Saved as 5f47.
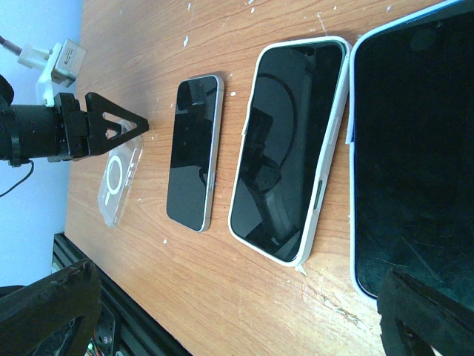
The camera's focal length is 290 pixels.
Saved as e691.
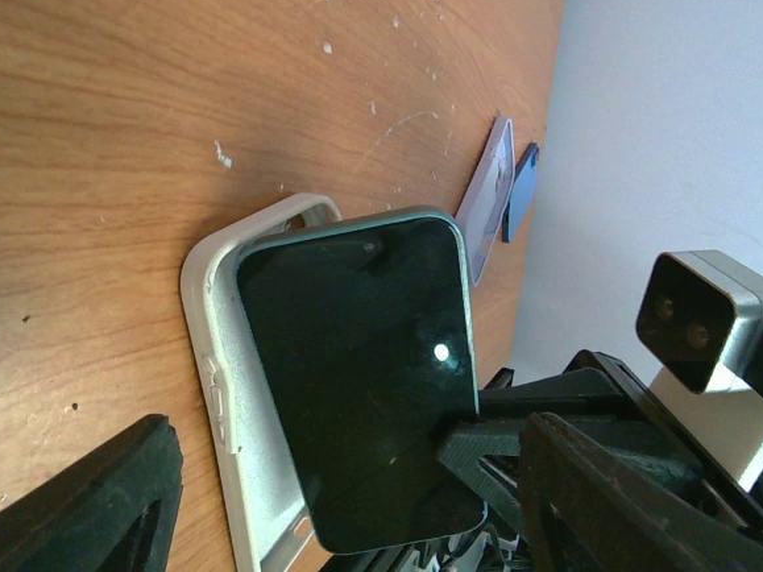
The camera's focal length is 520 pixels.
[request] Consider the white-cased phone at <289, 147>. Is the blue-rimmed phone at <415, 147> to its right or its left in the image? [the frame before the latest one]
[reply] Right
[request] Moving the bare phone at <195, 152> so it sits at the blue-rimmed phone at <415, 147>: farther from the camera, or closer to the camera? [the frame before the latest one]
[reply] Closer
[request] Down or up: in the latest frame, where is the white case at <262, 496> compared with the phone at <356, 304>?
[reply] Down
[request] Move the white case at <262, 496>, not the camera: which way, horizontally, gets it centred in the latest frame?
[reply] Right
